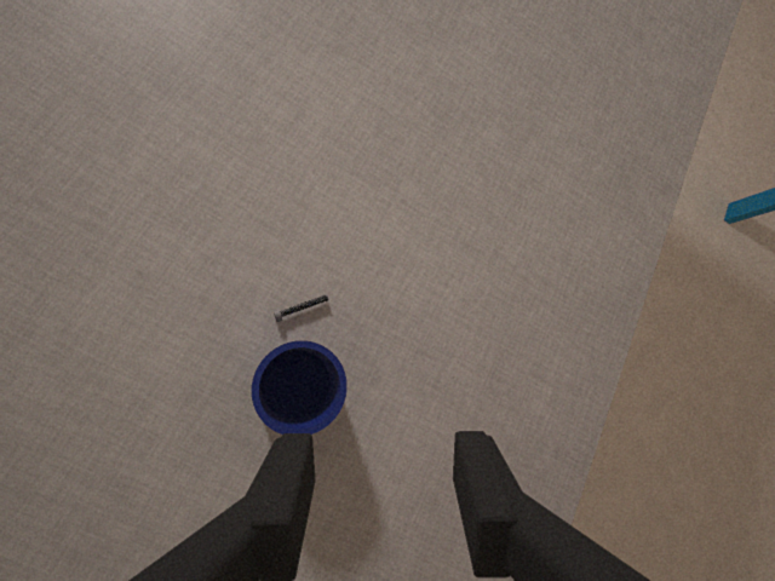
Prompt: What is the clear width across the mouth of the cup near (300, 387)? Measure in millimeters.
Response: 42mm

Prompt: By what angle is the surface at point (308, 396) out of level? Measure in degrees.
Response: 0 deg

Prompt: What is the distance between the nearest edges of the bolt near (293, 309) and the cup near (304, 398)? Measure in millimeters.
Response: 15mm

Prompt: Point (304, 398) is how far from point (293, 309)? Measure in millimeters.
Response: 56mm

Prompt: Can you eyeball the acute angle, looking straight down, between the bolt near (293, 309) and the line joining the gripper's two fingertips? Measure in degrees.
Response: 22 deg

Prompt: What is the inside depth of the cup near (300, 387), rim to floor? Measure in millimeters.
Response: 42mm

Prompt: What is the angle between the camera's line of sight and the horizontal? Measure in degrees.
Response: 72 deg

